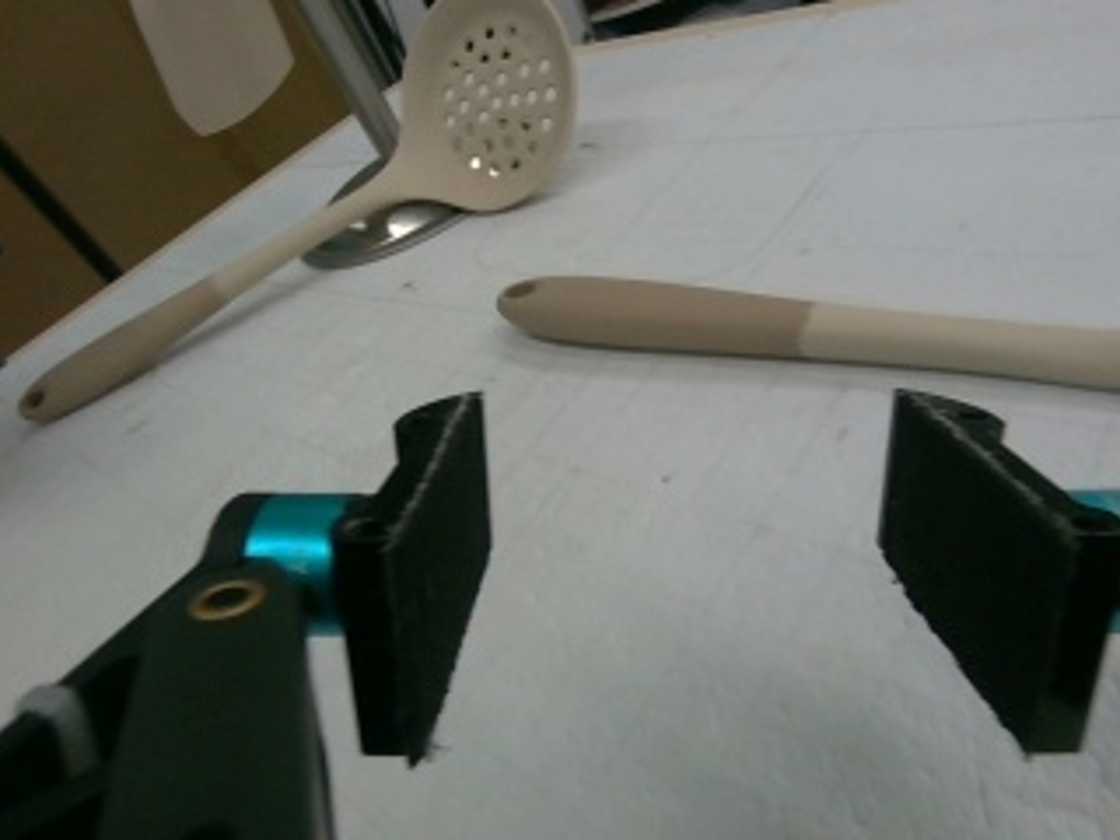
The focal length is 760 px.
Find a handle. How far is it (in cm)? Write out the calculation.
Pixel: (117, 358)
Endpoints: (22, 414), (397, 189)
Size in pixels = √((397 - 22)² + (414 - 189)²) = 437 px
Physical size ≈ 21.7 cm
Depth = focal length · physical size / size in pixels = 760 · 21.7 / 437 = 37.7 cm
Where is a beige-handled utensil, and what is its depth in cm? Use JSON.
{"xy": [488, 68], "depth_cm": 35.8}
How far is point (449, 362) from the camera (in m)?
0.276
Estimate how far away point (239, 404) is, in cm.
31.7
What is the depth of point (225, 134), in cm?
178.4
